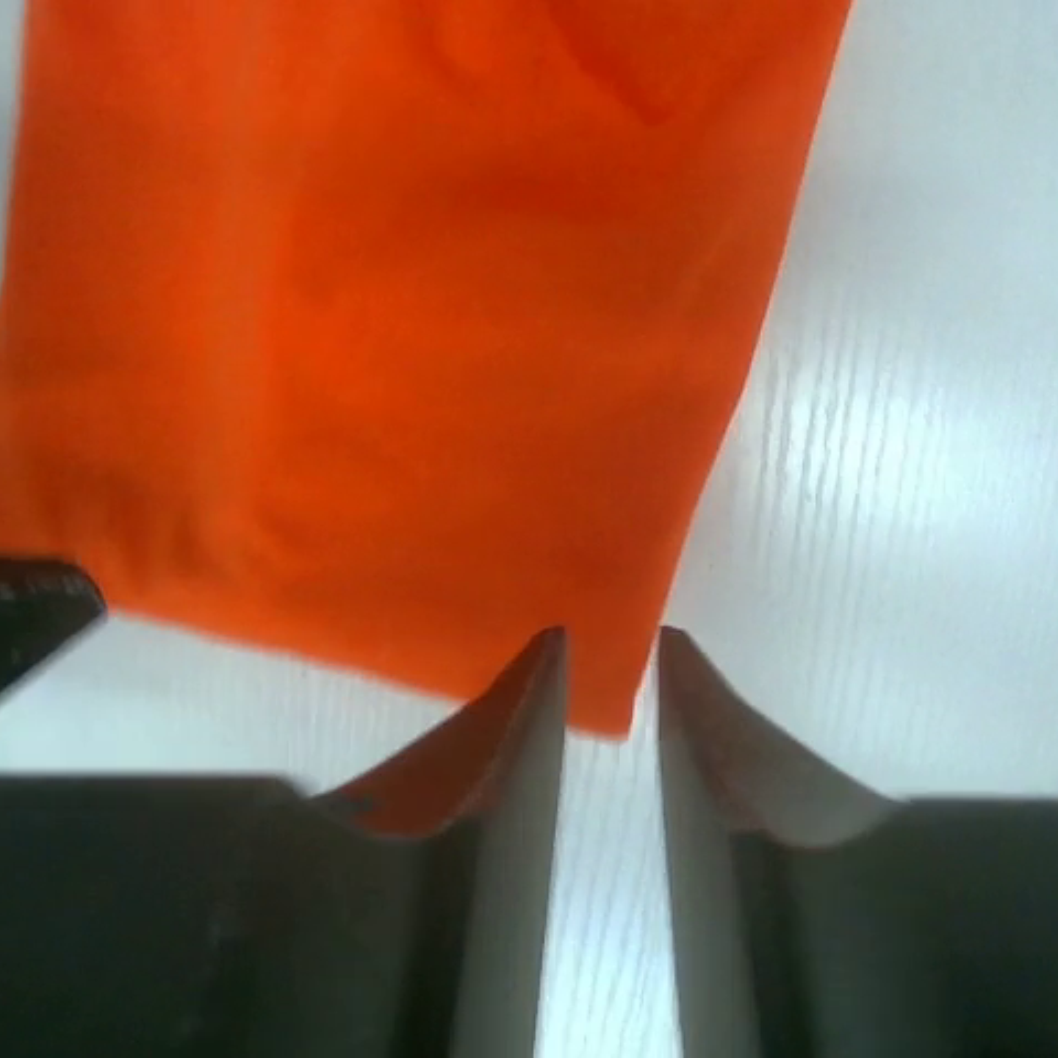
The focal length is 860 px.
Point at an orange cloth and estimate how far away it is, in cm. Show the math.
Position in the image: (382, 298)
Edges: (13, 183), (743, 372)
Apparent size = √((743 - 13)² + (372 - 183)²) = 754 px
Physical size ≈ 19.4 cm
Depth = focal length · physical size / apparent size = 860 · 19.4 / 754 = 22.1 cm
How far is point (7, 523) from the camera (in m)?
0.23
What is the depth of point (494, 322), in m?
0.21
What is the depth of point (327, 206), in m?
0.21
